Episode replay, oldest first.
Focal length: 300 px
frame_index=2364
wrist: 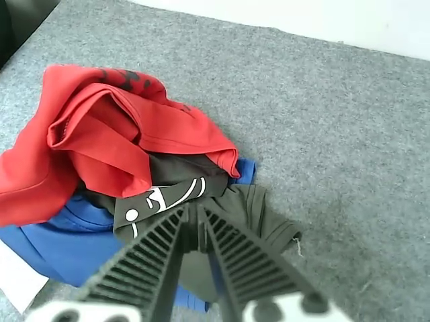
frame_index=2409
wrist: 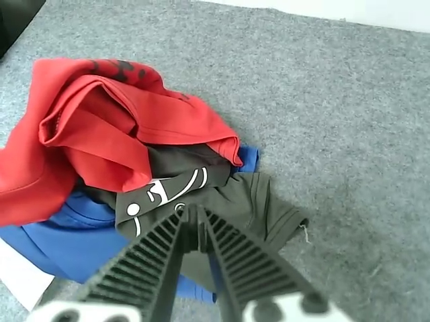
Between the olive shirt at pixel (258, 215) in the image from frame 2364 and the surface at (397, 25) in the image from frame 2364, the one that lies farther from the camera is the surface at (397, 25) in the image from frame 2364.
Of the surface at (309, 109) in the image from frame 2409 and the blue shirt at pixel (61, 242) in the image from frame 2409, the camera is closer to the blue shirt at pixel (61, 242) in the image from frame 2409.
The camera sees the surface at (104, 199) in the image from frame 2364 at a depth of 28 centimeters.
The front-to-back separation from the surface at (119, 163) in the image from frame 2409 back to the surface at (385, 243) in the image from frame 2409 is 9 centimeters.
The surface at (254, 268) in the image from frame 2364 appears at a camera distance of 9 centimeters.
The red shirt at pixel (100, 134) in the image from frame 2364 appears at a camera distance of 23 centimeters.
